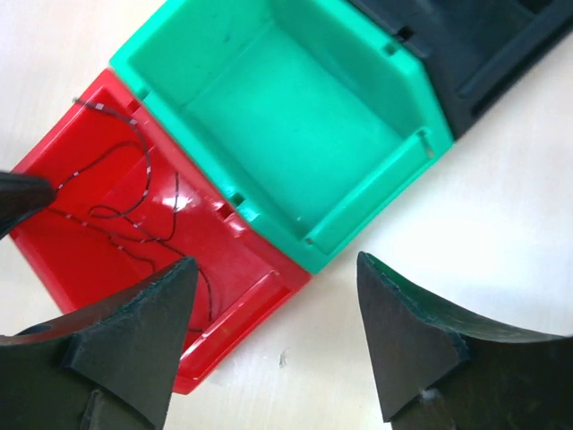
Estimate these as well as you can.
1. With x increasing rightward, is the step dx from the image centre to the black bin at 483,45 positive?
yes
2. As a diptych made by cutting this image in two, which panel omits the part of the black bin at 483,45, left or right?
left
